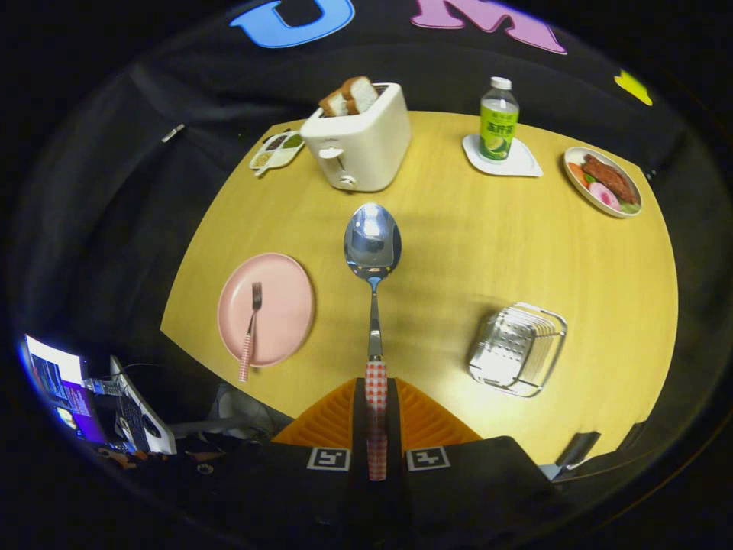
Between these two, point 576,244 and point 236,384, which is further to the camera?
point 236,384

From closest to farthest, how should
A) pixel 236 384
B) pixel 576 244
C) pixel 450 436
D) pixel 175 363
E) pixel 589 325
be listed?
pixel 450 436
pixel 589 325
pixel 576 244
pixel 236 384
pixel 175 363

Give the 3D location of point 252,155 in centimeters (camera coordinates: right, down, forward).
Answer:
(-36.0, -43.1, 64.2)

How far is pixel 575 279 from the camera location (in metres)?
0.268

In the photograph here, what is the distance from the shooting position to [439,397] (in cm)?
27.3

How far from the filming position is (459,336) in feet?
0.975

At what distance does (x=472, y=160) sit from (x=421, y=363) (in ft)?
1.359

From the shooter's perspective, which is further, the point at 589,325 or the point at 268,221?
the point at 268,221

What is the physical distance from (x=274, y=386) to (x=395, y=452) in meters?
0.345

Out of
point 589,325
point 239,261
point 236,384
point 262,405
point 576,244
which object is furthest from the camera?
point 262,405

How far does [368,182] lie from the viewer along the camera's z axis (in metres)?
0.399

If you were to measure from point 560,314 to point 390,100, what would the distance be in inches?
17.63

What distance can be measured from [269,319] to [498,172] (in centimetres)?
49.8

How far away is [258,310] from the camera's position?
1.324 ft

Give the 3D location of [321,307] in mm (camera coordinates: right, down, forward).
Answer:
(-69, 56, 371)

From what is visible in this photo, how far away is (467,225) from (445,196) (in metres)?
0.076

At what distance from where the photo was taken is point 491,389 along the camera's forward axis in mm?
258

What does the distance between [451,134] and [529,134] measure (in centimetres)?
19.7

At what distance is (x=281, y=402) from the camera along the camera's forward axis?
33.1 centimetres

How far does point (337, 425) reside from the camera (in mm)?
87

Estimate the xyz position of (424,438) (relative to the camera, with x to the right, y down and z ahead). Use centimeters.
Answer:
(2.2, 7.3, 7.5)

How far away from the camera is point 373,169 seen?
14.49 inches

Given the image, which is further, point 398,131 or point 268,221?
point 268,221
